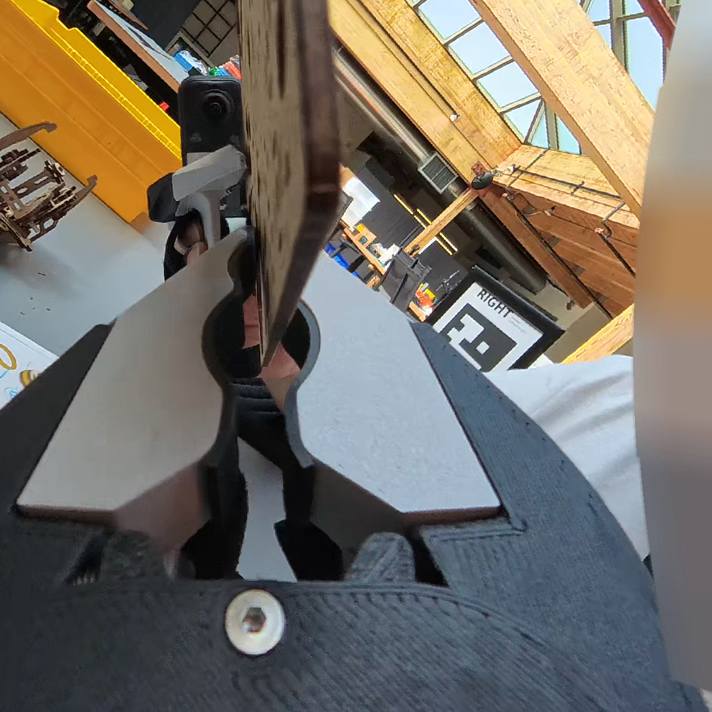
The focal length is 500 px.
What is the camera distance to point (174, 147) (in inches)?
26.16

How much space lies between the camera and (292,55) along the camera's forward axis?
4.6 cm

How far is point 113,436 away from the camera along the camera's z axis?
72 millimetres

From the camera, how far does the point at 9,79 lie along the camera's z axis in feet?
1.43

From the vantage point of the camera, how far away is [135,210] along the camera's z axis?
52.7 cm

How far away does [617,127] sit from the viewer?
4.42 metres

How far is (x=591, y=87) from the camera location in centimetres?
422.4

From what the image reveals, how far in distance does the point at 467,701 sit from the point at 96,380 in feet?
0.21

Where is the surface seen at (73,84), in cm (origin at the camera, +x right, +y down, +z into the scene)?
(-29.8, -28.7, 44.6)

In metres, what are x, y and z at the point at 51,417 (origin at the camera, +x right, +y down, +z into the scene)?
(-0.047, 0.009, 0.072)

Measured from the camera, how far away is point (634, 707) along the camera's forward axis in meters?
0.06

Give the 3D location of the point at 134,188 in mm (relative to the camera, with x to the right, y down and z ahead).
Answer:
(-253, -193, 512)

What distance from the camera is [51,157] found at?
1.578 feet

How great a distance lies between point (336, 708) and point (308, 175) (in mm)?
49
